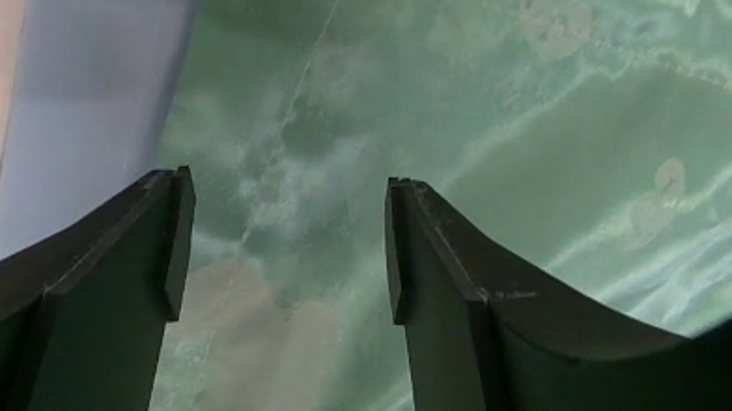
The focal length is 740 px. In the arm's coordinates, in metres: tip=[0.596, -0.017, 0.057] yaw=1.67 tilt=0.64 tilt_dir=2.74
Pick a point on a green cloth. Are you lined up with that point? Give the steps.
Green cloth: at (684, 139)
Spot straight below the gripper: (247, 140)
Error right in the image ≈ 0.130 m
Error up in the image ≈ -0.013 m
Image right, in the arm's axes = (cos(yaw), sin(yaw)) = (cos(1.67), sin(1.67)) = (-0.099, 0.995)
Image up, in the arm's axes = (-sin(yaw), cos(yaw)) = (-0.995, -0.099)
Move = error right × image right + error up × image up = 0.130 × (-0.099, 0.995) + (-0.013) × (-0.995, -0.099) = (0.000, 0.131) m
Goal = tip + move = (0.596, -0.017) + (0.000, 0.131) = (0.596, 0.114) m
Distance to move = √(0.000² + 0.131²) = 0.131 m
Lined up (within 0.02 m)? 0.131 ≥ 0.02, so no
